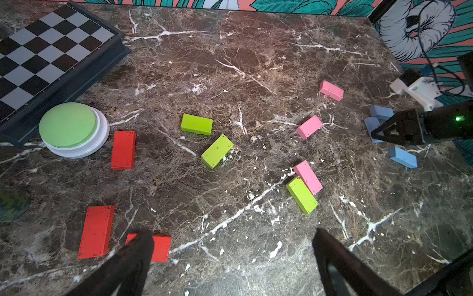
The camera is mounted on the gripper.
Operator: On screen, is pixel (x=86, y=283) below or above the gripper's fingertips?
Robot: below
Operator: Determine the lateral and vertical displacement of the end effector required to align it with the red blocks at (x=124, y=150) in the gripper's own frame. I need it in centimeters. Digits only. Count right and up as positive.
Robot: -18.0, -4.5
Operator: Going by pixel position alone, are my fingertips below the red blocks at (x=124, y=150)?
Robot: yes
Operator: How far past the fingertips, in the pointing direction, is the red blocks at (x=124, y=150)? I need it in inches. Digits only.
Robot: 7.0
